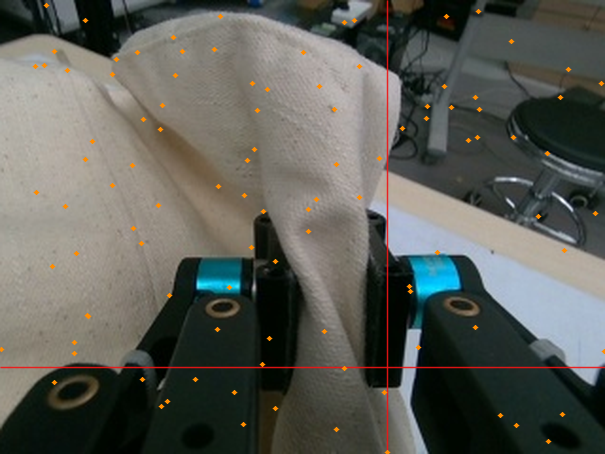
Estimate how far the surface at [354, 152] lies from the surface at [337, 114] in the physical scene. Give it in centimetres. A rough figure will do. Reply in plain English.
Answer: That's roughly 1cm.
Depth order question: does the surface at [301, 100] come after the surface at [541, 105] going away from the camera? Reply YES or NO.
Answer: NO
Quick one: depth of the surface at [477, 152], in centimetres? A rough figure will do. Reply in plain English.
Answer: 175cm or so.
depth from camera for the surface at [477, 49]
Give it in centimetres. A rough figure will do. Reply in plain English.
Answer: 169cm, roughly.
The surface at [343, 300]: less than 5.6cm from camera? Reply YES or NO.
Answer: NO
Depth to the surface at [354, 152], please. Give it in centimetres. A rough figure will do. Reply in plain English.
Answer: Somewhere near 9cm.
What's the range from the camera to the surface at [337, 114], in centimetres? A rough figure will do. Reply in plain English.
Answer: The camera is 9cm from the surface at [337, 114].
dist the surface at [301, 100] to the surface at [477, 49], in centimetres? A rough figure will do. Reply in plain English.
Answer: 187cm
